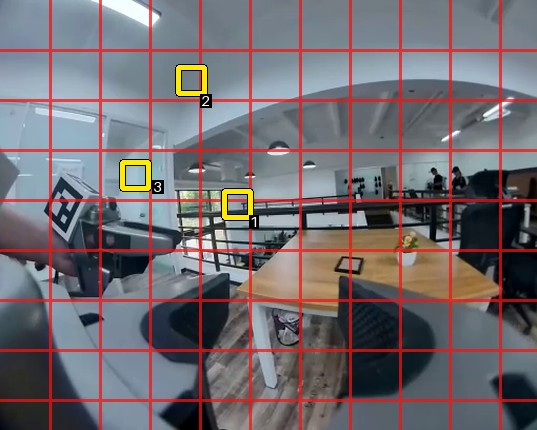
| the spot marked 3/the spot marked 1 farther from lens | The spot marked 1 |
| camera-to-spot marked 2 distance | 2.05 meters |
